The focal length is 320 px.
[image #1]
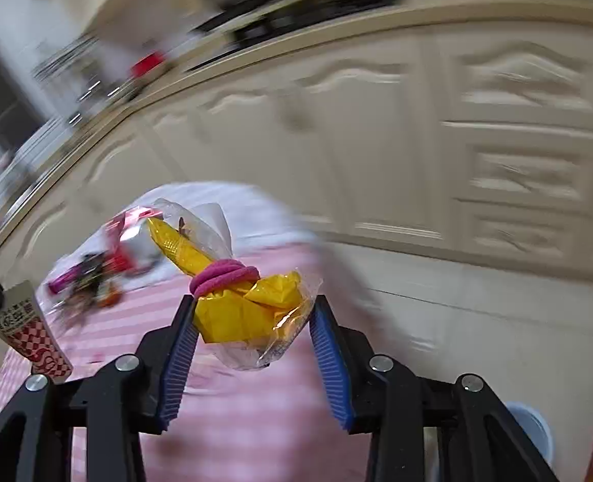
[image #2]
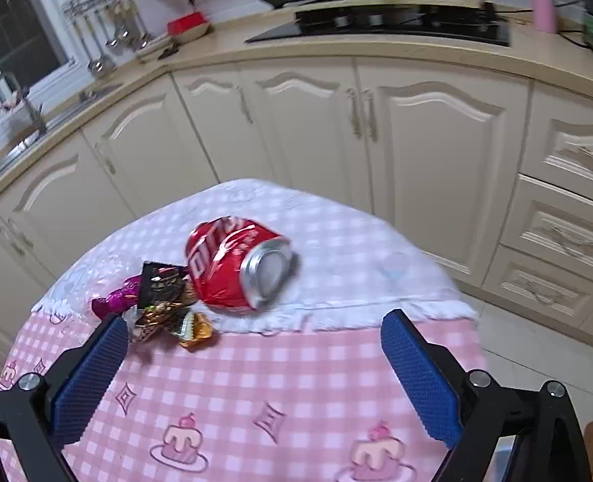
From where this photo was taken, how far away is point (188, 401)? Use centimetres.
23.6

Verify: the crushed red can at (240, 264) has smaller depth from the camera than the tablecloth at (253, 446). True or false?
false

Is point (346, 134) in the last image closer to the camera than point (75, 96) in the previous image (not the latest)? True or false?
true

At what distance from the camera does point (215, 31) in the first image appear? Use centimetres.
84.1

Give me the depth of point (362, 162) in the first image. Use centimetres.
83.8

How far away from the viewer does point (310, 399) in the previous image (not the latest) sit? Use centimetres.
18.3

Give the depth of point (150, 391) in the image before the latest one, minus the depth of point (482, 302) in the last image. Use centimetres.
-87.2

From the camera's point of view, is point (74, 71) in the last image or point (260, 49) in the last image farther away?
point (74, 71) in the last image

